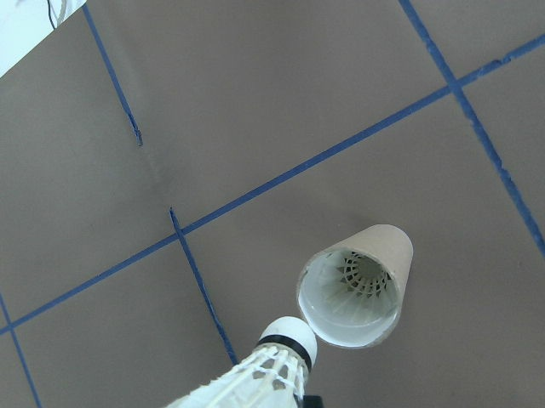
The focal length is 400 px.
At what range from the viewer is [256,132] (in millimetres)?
520

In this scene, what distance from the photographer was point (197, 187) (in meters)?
0.56

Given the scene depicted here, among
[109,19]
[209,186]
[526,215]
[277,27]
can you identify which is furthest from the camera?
[109,19]

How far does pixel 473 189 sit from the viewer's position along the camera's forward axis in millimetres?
428

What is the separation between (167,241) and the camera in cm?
57.7

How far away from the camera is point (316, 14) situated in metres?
0.49

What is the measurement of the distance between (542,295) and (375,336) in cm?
26.0

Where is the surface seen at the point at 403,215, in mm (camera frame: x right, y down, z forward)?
(149, 5, 456)

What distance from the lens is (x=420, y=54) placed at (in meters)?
0.44

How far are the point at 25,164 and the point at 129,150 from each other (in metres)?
0.22

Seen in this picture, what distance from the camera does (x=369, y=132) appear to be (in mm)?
467

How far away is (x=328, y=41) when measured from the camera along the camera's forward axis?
482mm

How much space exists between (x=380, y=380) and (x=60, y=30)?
699mm

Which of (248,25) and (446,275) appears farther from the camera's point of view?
(248,25)

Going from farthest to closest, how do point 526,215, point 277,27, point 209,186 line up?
1. point 209,186
2. point 277,27
3. point 526,215

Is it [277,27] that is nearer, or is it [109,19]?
[277,27]

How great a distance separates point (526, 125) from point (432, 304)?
21.3 cm

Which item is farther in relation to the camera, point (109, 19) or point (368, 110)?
point (109, 19)

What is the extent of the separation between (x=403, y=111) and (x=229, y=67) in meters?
0.23

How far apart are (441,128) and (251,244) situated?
267mm

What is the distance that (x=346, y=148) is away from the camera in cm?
47.8

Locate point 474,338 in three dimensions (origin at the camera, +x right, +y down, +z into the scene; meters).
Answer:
(0.219, 0.138, 0.431)

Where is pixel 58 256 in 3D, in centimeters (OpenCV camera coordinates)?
(-35.1, 7.5, 65.8)
